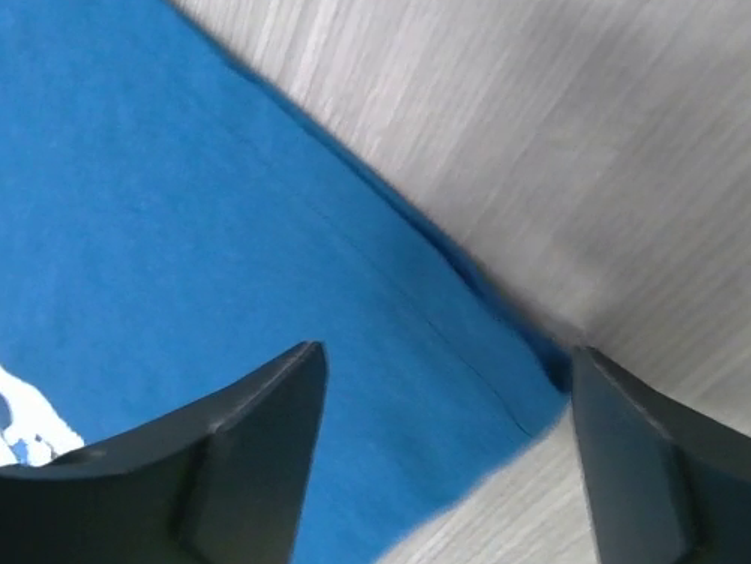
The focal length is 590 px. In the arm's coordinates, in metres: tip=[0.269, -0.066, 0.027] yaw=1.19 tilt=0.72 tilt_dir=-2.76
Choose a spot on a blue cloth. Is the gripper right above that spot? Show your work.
Blue cloth: at (174, 230)
Spot straight below the gripper: (479, 332)
Gap right in the image ≈ -0.128 m
Gap up in the image ≈ 0.011 m
Image right, in the arm's axes = (cos(yaw), sin(yaw)) = (cos(1.19), sin(1.19)) = (0.372, 0.928)
Image up, in the arm's axes = (-sin(yaw), cos(yaw)) = (-0.928, 0.372)
Move = gap right * image right + gap up * image up = -0.128 * (0.372, 0.928) + 0.011 * (-0.928, 0.372) = (-0.058, -0.115) m
New position = tip + move = (0.269, -0.066) + (-0.058, -0.115) = (0.211, -0.181) m
Distance to move = sqrt((-0.058)^2 + (-0.115)^2) = 0.129 m
Lined up (within 0.02 m)? 0.129 >= 0.02, so no
